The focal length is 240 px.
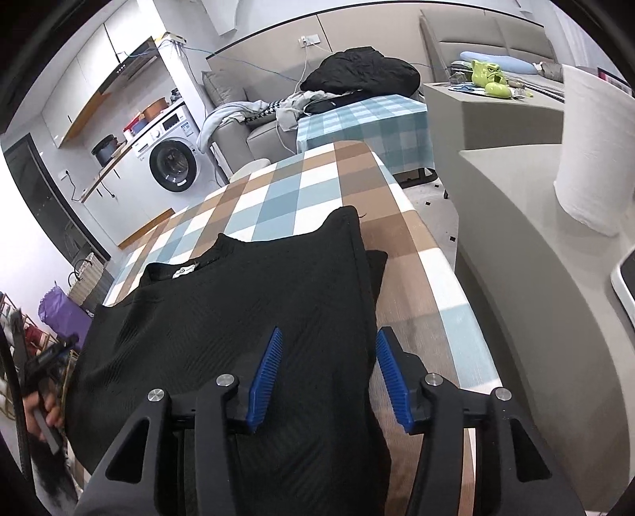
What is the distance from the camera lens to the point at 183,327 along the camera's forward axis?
0.805 ft

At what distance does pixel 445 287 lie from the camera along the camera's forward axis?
19.1 cm

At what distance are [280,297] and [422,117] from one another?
992 millimetres

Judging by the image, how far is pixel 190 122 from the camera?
1.499 m

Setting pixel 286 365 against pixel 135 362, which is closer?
pixel 286 365

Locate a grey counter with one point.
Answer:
(535, 246)

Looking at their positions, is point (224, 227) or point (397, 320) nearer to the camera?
point (397, 320)

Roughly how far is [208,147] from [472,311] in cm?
196.5

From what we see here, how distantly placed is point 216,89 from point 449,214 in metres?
2.014

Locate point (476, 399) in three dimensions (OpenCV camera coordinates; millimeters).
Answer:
(53, 44, 66)

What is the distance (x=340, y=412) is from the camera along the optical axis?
14.1 cm

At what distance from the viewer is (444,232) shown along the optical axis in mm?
826

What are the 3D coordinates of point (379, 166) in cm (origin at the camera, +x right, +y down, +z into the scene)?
(8.6, -17.6, 36.1)

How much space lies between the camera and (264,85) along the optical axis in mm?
1711

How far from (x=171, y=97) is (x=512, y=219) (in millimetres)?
2503

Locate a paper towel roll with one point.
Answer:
(595,151)

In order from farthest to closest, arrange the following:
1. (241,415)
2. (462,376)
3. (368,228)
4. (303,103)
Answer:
(303,103) → (368,228) → (462,376) → (241,415)

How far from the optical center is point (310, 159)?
1.528 ft

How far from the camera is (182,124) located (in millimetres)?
1494
